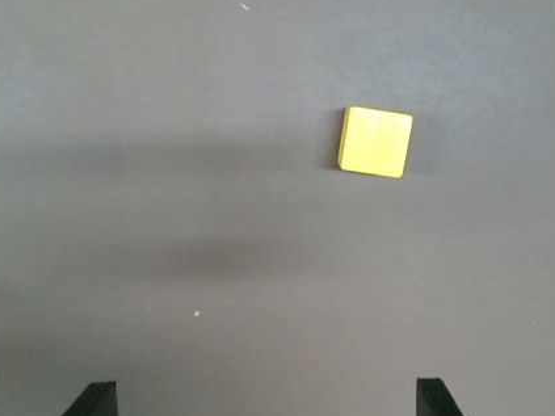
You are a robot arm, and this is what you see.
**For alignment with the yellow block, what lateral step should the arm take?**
right by 7.0 cm

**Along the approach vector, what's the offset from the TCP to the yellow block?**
approximately 24.0 cm

